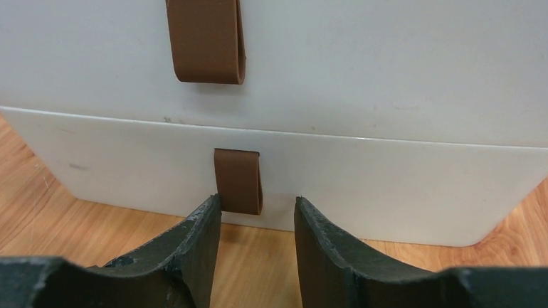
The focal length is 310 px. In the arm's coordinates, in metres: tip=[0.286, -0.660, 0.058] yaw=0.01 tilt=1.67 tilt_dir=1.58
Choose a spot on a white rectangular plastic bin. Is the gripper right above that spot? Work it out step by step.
White rectangular plastic bin: at (395, 186)
Where the gripper would land: (258, 203)
Offset right in the image ≈ 0.061 m
Offset up in the image ≈ -0.004 m
Image right, in the arm's axes = (cos(yaw), sin(yaw)) = (cos(0.01), sin(0.01)) = (1.000, 0.010)
Image up, in the arm's axes = (-sin(yaw), cos(yaw)) = (-0.010, 1.000)
Move = offset right * image right + offset up * image up = 0.061 * (1.000, 0.010) + (-0.004) * (-0.010, 1.000) = (0.061, -0.003) m
Goal = tip + move = (0.286, -0.660) + (0.061, -0.003) = (0.347, -0.663) m
Distance to move = sqrt(0.061^2 + (-0.003)^2) = 0.061 m
Lined up (within 0.02 m)? 0.061 >= 0.02, so no
